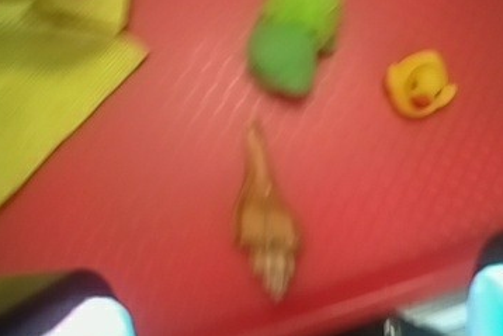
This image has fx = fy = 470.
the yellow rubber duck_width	3.1 cm
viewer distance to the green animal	21.2 cm
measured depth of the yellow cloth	22.7 cm
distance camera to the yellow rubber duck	23.3 cm
